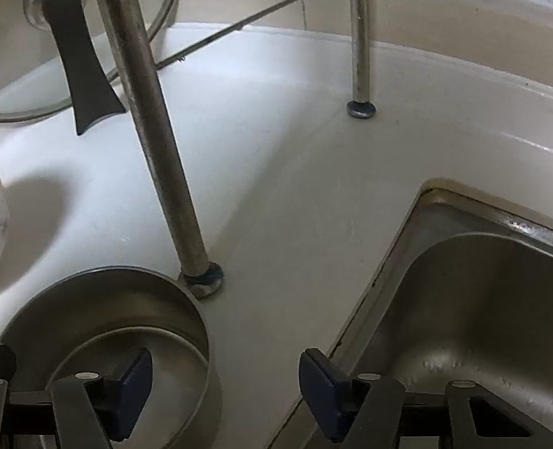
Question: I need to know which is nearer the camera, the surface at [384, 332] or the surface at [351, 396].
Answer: The surface at [351, 396]

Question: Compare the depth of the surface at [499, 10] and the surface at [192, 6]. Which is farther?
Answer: The surface at [192, 6]

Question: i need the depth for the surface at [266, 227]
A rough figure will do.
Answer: 299 millimeters

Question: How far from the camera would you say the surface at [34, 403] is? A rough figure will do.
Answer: 75 millimeters

